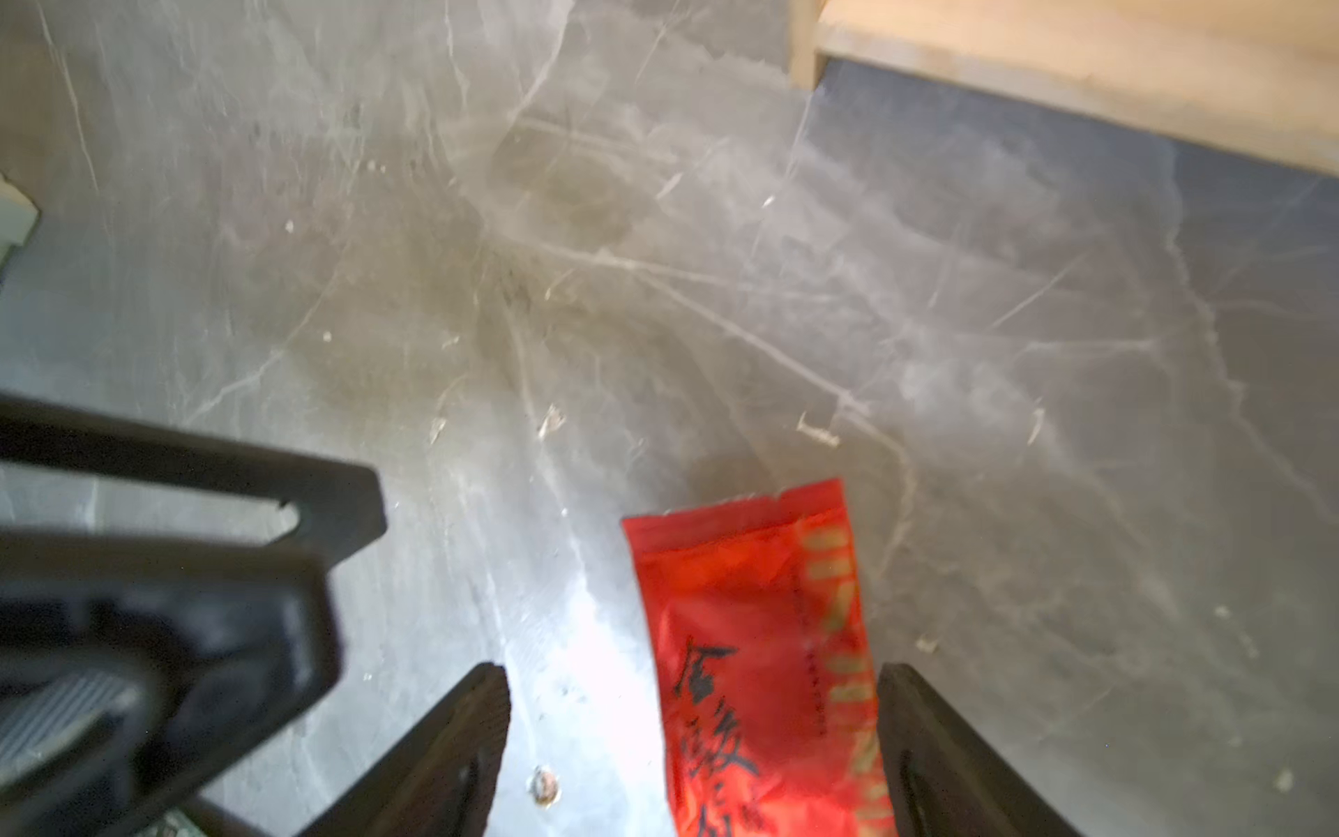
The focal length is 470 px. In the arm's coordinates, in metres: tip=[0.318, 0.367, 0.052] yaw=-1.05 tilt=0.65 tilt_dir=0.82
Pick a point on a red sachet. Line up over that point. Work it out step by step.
Red sachet: at (746, 568)
Where the gripper would land: (702, 660)
Offset right in the image ≈ 0.011 m
Offset up in the image ≈ 0.021 m
Image right, in the arm's axes = (cos(yaw), sin(yaw)) = (cos(-1.05), sin(-1.05)) = (0.498, -0.867)
Image up, in the arm's axes = (-sin(yaw), cos(yaw)) = (0.867, 0.498)
Move = offset right × image right + offset up × image up = 0.011 × (0.498, -0.867) + 0.021 × (0.867, 0.498) = (0.024, 0.001) m
Target = tip + move = (0.318, 0.367) + (0.024, 0.001) = (0.342, 0.368) m
Length of the move = √(0.024² + 0.001²) = 0.024 m
Lined up before the move (within 0.02 m)? 0.024 ≥ 0.02, so no
